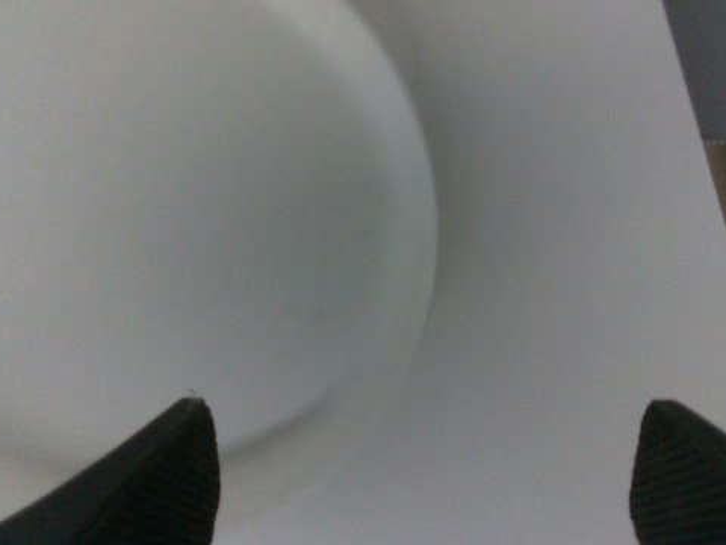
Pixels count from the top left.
<question>what is distance of the white bowl at (162, 227) to the camera</question>
<answer>I'd estimate 0.216 meters.</answer>
<question>Looking at this photo, what's the depth of the spot at (474, 99)?</question>
<answer>It's 0.224 meters away.</answer>
<question>How far back from the lens is the spot at (409, 523)?</question>
<answer>The camera is 0.233 meters from the spot at (409, 523).</answer>
<question>I want to know how far the spot at (386, 65) is from the camera.</question>
<answer>The camera is 0.209 meters from the spot at (386, 65).</answer>
<question>distance from the spot at (315, 420) to the white bowl at (162, 227)?</question>
<answer>approx 0.079 meters</answer>
<question>In this picture, how far from the camera is the spot at (315, 420)?</question>
<answer>That's 0.225 meters.</answer>
